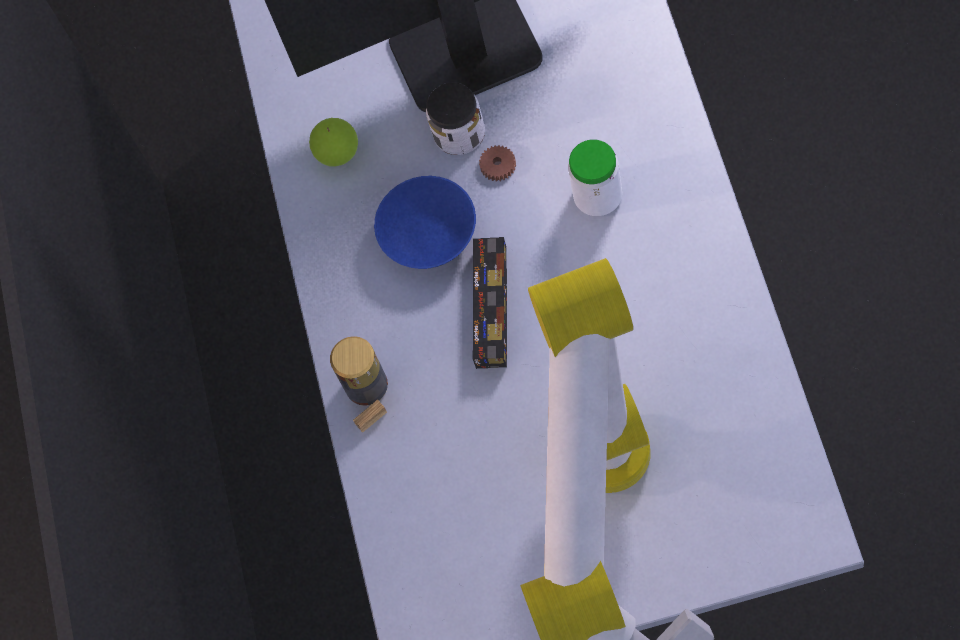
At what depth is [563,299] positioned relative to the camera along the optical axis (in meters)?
2.207

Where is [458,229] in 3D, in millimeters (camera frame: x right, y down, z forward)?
(-34, -141, 2928)

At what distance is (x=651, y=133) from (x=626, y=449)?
58.2 cm

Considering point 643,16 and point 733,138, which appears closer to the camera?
point 643,16

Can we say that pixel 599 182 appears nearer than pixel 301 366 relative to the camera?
Yes

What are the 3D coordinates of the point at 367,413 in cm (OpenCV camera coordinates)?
(-16.8, 14.0, 281.0)

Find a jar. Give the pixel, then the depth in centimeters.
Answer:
[595,177], 280.5 centimeters

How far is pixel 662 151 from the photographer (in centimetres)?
294.3

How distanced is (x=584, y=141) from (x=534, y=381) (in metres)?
0.370

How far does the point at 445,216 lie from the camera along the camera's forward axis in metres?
2.943

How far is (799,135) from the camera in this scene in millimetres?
3919

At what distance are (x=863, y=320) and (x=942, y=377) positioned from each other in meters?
0.192

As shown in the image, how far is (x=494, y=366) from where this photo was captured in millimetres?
2831

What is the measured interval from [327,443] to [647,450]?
1203mm

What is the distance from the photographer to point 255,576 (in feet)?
12.130

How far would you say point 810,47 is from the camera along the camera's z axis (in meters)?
3.997

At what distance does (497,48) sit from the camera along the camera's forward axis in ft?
9.987

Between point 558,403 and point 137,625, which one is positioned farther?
point 137,625
